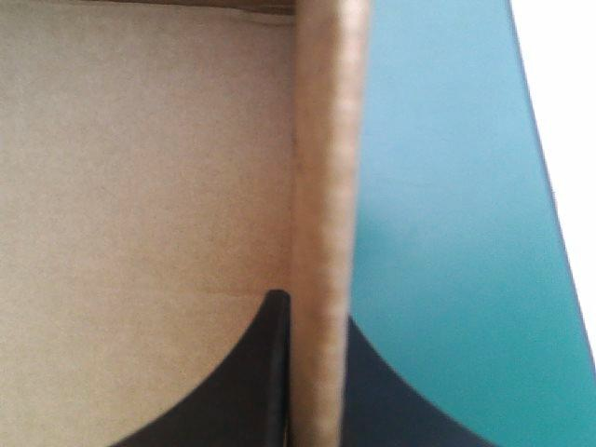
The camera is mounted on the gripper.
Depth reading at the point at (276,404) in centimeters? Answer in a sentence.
The picture puts the point at (276,404) at a depth of 7.1 cm.
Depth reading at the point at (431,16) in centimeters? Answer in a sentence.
The picture puts the point at (431,16) at a depth of 17.4 cm.
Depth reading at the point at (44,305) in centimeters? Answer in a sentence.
The picture puts the point at (44,305) at a depth of 16.5 cm.
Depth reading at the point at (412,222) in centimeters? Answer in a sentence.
The picture puts the point at (412,222) at a depth of 18.3 cm.
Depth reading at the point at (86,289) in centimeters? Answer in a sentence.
The picture puts the point at (86,289) at a depth of 16.4 cm.
